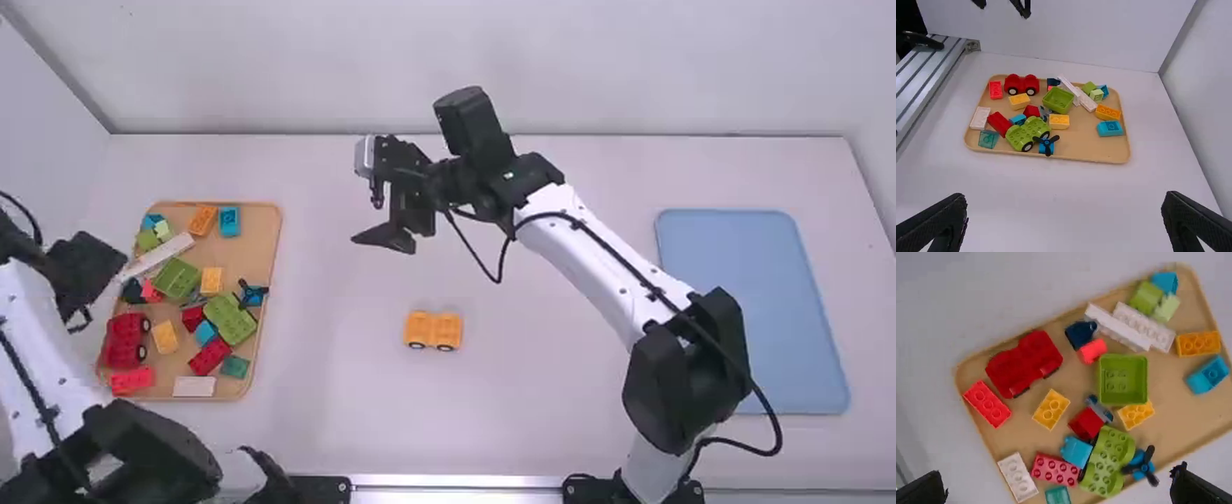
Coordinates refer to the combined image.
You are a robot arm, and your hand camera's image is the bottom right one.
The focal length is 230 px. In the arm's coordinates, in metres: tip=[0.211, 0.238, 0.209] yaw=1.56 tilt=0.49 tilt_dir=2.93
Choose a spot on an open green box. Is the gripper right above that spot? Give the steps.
Open green box: pixel (1122, 380)
Spot straight below the gripper: (1039, 426)
Error right in the image ≈ 0.111 m
Error up in the image ≈ 0.063 m
Image right, in the arm's axes = (cos(yaw), sin(yaw)) = (cos(1.56), sin(1.56)) = (0.011, 1.000)
Image up, in the arm's axes = (-sin(yaw), cos(yaw)) = (-1.000, 0.011)
Move = error right × image right + error up × image up = 0.111 × (0.011, 1.000) + 0.063 × (-1.000, 0.011) = (-0.062, 0.112) m
Target = tip + move = (0.211, 0.238) + (-0.062, 0.112) = (0.149, 0.350) m
Length of the move = √((-0.062)² + 0.112²) = 0.128 m
Lined up (within 0.02 m)? 0.128 ≥ 0.02, so no
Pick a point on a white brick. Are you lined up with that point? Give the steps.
White brick: pixel (1017, 477)
Spot straight below the gripper: (1039, 426)
Error right in the image ≈ -0.032 m
Error up in the image ≈ -0.069 m
Image right, in the arm's axes = (cos(yaw), sin(yaw)) = (cos(1.56), sin(1.56)) = (0.011, 1.000)
Image up, in the arm's axes = (-sin(yaw), cos(yaw)) = (-1.000, 0.011)
Move = error right × image right + error up × image up = -0.032 × (0.011, 1.000) + (-0.069) × (-1.000, 0.011) = (0.069, -0.033) m
Target = tip + move = (0.211, 0.238) + (0.069, -0.033) = (0.280, 0.205) m
Length of the move = √(0.069² + (-0.033)²) = 0.076 m
Lined up (within 0.02 m)? 0.076 ≥ 0.02, so no
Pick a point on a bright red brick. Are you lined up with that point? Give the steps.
Bright red brick: pixel (987, 404)
Spot straight below the gripper: (1039, 426)
Error right in the image ≈ -0.071 m
Error up in the image ≈ 0.031 m
Image right, in the arm's axes = (cos(yaw), sin(yaw)) = (cos(1.56), sin(1.56)) = (0.011, 1.000)
Image up, in the arm's axes = (-sin(yaw), cos(yaw)) = (-1.000, 0.011)
Move = error right × image right + error up × image up = -0.071 × (0.011, 1.000) + 0.031 × (-1.000, 0.011) = (-0.032, -0.071) m
Target = tip + move = (0.211, 0.238) + (-0.032, -0.071) = (0.179, 0.167) m
Length of the move = √((-0.032)² + (-0.071)²) = 0.078 m
Lined up (within 0.02 m)? 0.078 ≥ 0.02, so no
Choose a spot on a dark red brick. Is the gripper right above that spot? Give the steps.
Dark red brick: pixel (1055, 468)
Spot straight below the gripper: (1039, 426)
Error right in the image ≈ 0.020 m
Error up in the image ≈ -0.057 m
Image right, in the arm's axes = (cos(yaw), sin(yaw)) = (cos(1.56), sin(1.56)) = (0.011, 1.000)
Image up, in the arm's axes = (-sin(yaw), cos(yaw)) = (-1.000, 0.011)
Move = error right × image right + error up × image up = 0.020 × (0.011, 1.000) + (-0.057) × (-1.000, 0.011) = (0.057, 0.019) m
Target = tip + move = (0.211, 0.238) + (0.057, 0.019) = (0.268, 0.257) m
Length of the move = √(0.057² + 0.019²) = 0.060 m
Lined up (within 0.02 m)? 0.060 ≥ 0.02, so no
